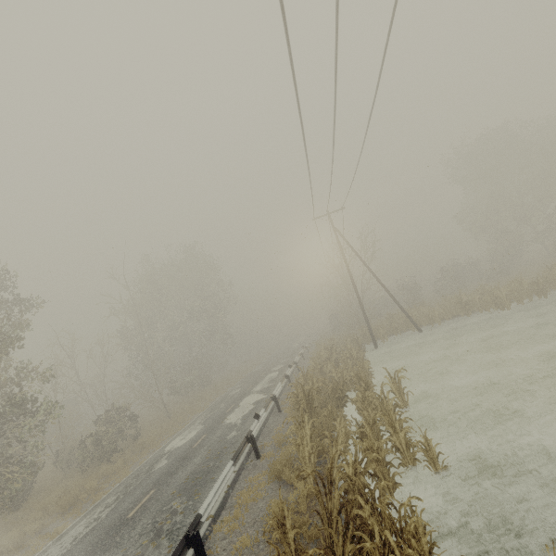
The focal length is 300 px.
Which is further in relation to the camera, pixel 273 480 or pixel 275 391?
pixel 275 391

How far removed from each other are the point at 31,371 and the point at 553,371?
22421mm

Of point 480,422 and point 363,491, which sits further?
point 480,422

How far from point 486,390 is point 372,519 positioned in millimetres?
8546

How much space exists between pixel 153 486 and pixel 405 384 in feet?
40.2

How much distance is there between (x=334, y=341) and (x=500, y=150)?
94.2ft

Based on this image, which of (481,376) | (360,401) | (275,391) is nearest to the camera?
(360,401)

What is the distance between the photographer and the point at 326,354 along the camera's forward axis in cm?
2216

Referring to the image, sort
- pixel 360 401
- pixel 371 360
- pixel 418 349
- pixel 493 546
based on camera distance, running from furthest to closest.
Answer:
1. pixel 371 360
2. pixel 418 349
3. pixel 360 401
4. pixel 493 546

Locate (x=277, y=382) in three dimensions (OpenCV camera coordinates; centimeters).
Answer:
(-3, 850, 2422)

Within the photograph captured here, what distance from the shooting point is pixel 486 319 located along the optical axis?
66.8 feet

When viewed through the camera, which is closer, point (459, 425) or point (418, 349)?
point (459, 425)

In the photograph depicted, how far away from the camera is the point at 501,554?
5.20 m

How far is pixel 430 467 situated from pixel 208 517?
6415mm

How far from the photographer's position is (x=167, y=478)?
12.6 meters

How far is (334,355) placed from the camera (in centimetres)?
2201

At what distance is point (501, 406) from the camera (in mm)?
9768

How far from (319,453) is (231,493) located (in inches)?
123
